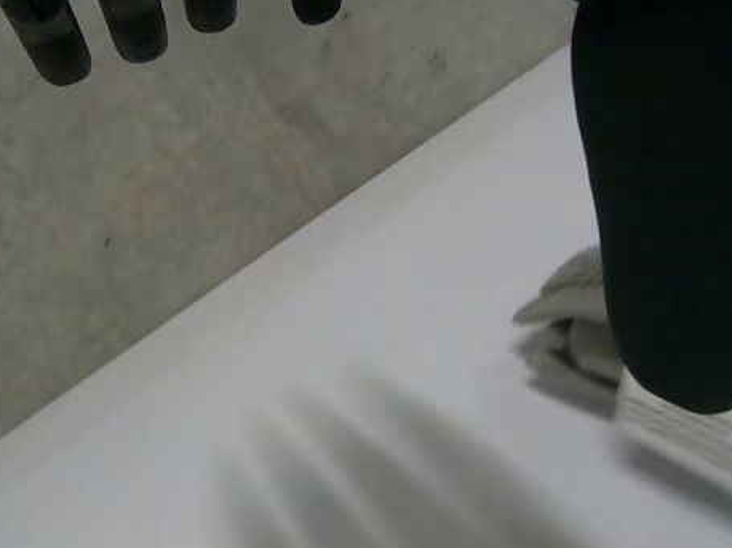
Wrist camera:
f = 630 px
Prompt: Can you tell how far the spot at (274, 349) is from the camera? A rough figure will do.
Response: About 43 cm.

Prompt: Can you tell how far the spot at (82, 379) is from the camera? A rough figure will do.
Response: About 61 cm.

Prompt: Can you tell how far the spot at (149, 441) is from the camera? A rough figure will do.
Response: About 40 cm.

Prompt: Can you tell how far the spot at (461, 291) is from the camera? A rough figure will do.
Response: About 36 cm.

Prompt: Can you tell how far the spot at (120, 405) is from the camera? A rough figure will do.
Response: About 49 cm.

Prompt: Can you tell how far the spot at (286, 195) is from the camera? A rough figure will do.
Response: About 67 cm.

